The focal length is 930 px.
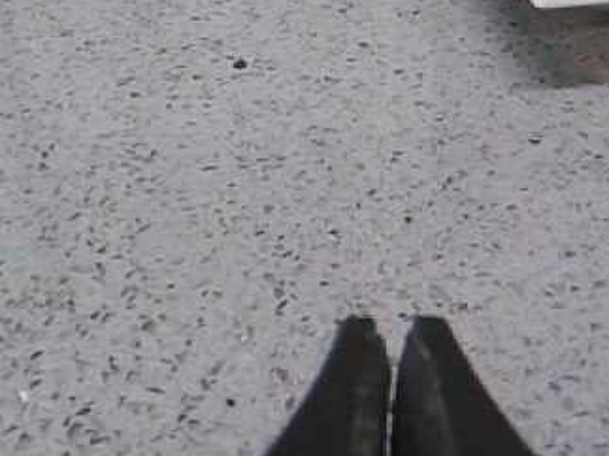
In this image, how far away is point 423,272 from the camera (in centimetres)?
19.3

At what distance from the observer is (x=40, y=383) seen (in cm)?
17.9

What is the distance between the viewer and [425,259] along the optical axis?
0.196 m

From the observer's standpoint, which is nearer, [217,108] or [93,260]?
[93,260]

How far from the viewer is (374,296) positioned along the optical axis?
0.189 meters

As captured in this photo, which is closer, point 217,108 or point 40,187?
point 40,187

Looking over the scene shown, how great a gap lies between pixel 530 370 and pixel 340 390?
88 millimetres

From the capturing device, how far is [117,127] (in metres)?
0.238

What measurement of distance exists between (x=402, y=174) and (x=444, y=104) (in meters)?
0.031

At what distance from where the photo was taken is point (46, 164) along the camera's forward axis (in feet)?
0.747

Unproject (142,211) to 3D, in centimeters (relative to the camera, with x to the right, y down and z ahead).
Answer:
(-3.6, -0.4, 21.3)

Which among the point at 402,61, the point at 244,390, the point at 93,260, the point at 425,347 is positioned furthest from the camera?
the point at 402,61

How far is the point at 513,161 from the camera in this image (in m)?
0.219

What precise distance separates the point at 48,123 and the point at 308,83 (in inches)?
2.62

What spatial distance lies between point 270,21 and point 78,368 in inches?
5.22

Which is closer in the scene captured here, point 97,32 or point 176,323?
point 176,323

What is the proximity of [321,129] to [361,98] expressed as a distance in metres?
0.017

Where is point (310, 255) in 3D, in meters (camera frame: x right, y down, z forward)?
(0.001, 0.006, 0.199)

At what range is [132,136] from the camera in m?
0.234

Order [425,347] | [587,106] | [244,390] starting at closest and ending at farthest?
[425,347], [244,390], [587,106]

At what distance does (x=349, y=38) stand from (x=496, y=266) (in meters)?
0.100

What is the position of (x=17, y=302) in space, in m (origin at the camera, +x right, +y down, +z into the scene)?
(-0.056, 0.014, 0.194)

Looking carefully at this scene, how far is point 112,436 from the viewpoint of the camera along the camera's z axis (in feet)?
0.555
